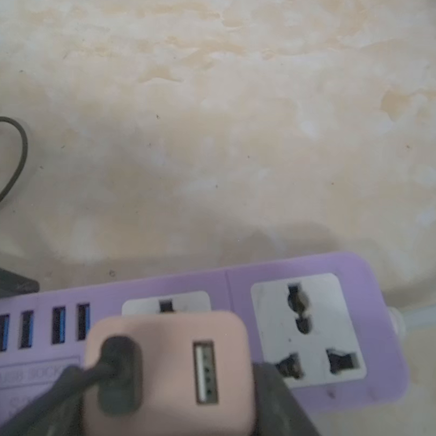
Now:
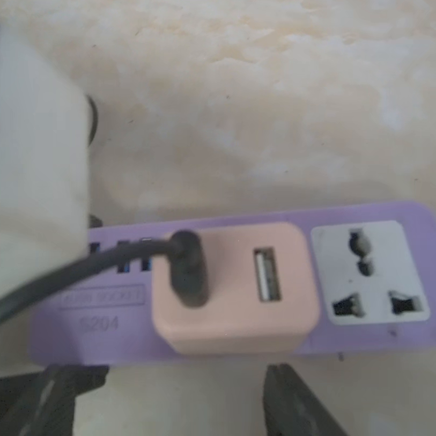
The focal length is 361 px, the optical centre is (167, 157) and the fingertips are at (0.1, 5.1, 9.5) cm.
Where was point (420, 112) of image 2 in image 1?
[333, 120]
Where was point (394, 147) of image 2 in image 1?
[312, 155]
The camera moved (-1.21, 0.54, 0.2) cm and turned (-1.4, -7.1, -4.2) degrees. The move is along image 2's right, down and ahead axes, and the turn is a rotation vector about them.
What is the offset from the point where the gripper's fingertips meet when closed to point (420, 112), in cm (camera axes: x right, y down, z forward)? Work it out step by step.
In image 1: (333, 120)
Lens distortion: small
Without the rotation = (333, 120) rotated by (1.4, 7.1, 4.2) degrees = (394, 123)
Shift in x = 394 - 420 = -26 px
Pixels from centre = 394 - 167 = 227 px
Depth = (focal length * move right - pixels from centre * move ahead) / shift = (361 * (-1.21) - 227 * 0.2) / (-26) = (-436.81 - 45.4) / (-26) = -482.21 / (-26) = 18.5 cm
Right of the camera = (x - centre x) * depth / focal length = (420 - 167) * 18.5 / 361 = 13.0 cm
Down from the camera = (y - centre y) * depth / focal length = (112 - 157) * 18.5 / 361 = -2.3 cm
Offset = (right, down, depth) - fingertips = (13.0, -2.3, 18.5) - (0.1, 5.1, 9.5) = (12.9, -7.4, 9.0) cm
Between the fingers? no
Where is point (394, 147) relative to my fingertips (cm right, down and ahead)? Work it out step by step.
In image 1: (312, 155)
Lens distortion: small
Without the rotation = (312, 155) rotated by (1.4, 7.1, 4.2) degrees = (367, 159)
Shift in x = 367 - 394 = -27 px
Pixels from centre = 367 - 167 = 200 px
Depth = (focal length * move right - pixels from centre * move ahead) / shift = (361 * (-1.21) - 200 * 0.2) / (-27) = (-436.81 - 40) / (-27) = -476.81 / (-27) = 17.7 cm
Right of the camera = (x - centre x) * depth / focal length = (394 - 167) * 17.7 / 361 = 11.1 cm
Down from the camera = (y - centre y) * depth / focal length = (147 - 157) * 17.7 / 361 = -0.5 cm
Offset = (right, down, depth) - fingertips = (11.1, -0.5, 17.7) - (0.1, 5.1, 9.5) = (11.0, -5.6, 8.2) cm
Between the fingers? no
